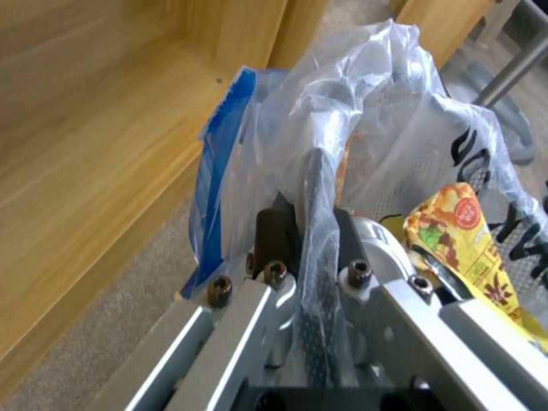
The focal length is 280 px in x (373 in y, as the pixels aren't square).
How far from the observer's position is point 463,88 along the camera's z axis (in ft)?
4.169

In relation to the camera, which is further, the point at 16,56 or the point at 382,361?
the point at 16,56

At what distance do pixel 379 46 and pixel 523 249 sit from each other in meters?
0.173

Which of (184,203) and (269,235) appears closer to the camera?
(269,235)

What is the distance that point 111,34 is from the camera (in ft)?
1.770

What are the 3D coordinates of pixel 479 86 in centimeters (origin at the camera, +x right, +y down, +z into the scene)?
(101.5, -44.5, 134.6)

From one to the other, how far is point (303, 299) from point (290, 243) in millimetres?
21

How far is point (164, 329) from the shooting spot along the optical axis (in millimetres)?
81

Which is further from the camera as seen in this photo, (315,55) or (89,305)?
(89,305)

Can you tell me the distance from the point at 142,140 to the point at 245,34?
10.53 inches

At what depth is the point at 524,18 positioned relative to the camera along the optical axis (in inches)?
74.24

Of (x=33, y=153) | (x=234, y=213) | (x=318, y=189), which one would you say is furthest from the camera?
(x=33, y=153)

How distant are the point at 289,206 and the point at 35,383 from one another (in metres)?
0.469

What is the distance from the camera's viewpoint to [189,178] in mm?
527

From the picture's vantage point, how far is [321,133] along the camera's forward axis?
0.136 meters

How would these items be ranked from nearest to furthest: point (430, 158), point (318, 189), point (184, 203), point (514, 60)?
point (318, 189)
point (430, 158)
point (184, 203)
point (514, 60)

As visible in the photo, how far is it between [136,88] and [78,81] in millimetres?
90

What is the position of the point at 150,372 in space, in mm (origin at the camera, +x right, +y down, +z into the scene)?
(-31, 32, 71)

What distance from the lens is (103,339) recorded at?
44.0 cm

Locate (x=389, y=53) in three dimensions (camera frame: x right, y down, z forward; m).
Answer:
(0.078, -0.077, 0.185)

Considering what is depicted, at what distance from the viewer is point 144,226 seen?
46.1cm

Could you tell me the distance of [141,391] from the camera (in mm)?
67

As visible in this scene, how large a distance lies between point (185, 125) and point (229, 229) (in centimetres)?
39.7
